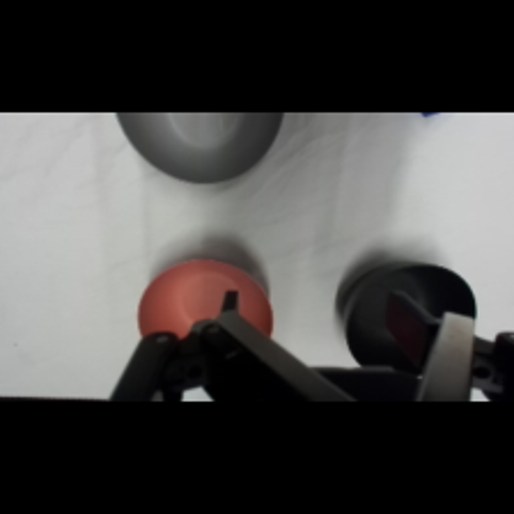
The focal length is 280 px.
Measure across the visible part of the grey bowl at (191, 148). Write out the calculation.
Actual size ≈ 14.2 cm
Edge pixels: (136, 148), (269, 148)
Size in the image = 269 - 136 = 133 px
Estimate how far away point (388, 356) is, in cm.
42.6
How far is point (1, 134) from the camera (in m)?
0.335
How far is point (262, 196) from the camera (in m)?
0.371
